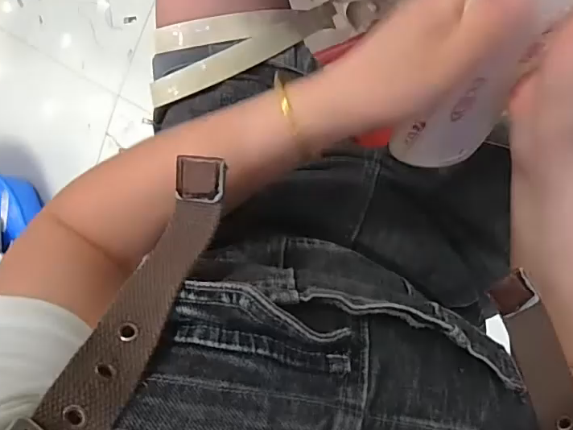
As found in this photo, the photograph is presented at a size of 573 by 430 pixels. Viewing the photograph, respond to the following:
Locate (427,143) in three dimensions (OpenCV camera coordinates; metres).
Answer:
(0.088, -0.044, 0.298)

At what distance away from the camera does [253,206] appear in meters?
0.385

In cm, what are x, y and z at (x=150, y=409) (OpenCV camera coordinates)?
(-5.1, 7.3, 16.9)

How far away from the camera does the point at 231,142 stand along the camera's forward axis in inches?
10.41

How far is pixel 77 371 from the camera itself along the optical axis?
0.162m

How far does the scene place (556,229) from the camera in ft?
0.796

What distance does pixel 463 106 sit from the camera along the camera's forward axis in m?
0.269

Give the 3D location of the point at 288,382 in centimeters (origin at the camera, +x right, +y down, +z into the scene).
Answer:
(0.0, 6.8, 19.3)

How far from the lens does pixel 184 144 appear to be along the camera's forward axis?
0.905 feet

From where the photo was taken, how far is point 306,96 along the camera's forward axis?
24.8 centimetres

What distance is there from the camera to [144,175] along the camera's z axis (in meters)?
0.281

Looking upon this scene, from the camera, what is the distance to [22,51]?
3.595ft
